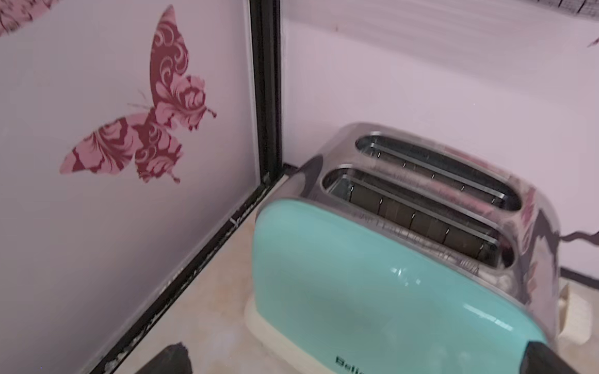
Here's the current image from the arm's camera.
(1) Can you tell how far the spot at 252,32 is from the camera?
(a) 49.0 cm (b) 34.2 cm
Solution: (a)
(2) what is distance of the spot at 110,4 to the camera
(a) 22.7 cm (b) 32.4 cm
Solution: (b)
(3) Report the point-to-point distance between the spot at 252,32 and the spot at 583,105.
(a) 305.9 cm (b) 43.4 cm (c) 83.2 cm (d) 159.5 cm
Solution: (b)
(4) What's the range from the camera to the spot at 583,105?
(a) 17.1 cm (b) 36.4 cm
Solution: (b)
(5) which of the spot at 131,94 and the spot at 272,69 does the camera see from farther away
(a) the spot at 131,94 (b) the spot at 272,69
Solution: (b)
(6) The spot at 123,347 closer than 100 cm to the lens?
(a) Yes (b) No
Solution: (a)
(7) How far from the camera would you say the spot at 428,133 is?
(a) 77.2 cm (b) 46.8 cm (c) 28.4 cm
Solution: (b)
